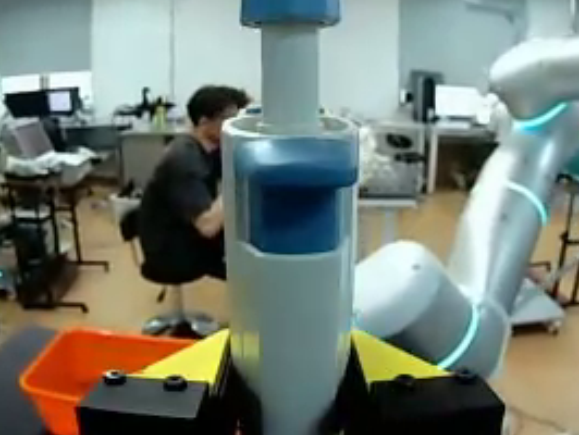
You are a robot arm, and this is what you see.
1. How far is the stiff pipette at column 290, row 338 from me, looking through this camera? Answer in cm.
9 centimetres
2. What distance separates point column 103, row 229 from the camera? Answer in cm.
360 centimetres
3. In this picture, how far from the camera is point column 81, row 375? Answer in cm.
60 centimetres
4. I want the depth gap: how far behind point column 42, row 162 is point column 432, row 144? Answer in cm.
271 centimetres
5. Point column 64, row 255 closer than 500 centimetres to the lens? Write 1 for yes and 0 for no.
1
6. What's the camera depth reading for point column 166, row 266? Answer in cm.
191 centimetres
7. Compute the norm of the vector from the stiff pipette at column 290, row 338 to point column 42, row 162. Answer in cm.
242 centimetres
